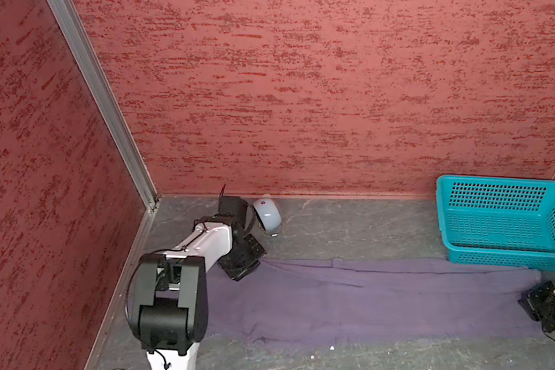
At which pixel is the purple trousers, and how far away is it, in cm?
(281, 304), 99.5 cm
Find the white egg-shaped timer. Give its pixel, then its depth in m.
(269, 214), 1.098 m
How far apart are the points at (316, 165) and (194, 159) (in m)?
0.342
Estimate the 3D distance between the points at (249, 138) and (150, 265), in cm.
58.9
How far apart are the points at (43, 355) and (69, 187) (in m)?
0.347
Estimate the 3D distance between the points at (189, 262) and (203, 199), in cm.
67.0
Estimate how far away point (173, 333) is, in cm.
59.6
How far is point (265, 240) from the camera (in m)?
1.136
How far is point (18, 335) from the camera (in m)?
0.751
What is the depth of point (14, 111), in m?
0.739
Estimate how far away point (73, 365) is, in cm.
91.9
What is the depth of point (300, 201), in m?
1.237
